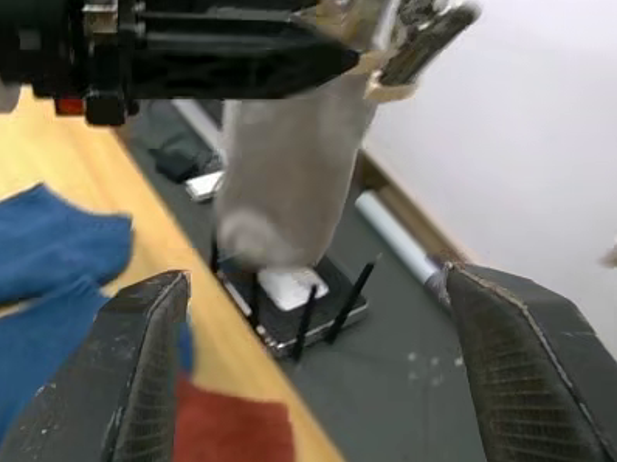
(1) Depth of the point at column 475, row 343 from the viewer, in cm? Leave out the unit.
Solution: 9.4
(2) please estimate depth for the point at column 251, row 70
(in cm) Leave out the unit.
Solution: 18.7
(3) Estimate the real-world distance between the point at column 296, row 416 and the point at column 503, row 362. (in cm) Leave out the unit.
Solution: 24.8
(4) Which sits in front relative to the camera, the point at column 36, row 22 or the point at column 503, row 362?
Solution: point at column 503, row 362
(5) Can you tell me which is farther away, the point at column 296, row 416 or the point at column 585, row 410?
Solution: point at column 296, row 416
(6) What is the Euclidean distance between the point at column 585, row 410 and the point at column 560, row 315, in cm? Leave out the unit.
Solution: 1.5
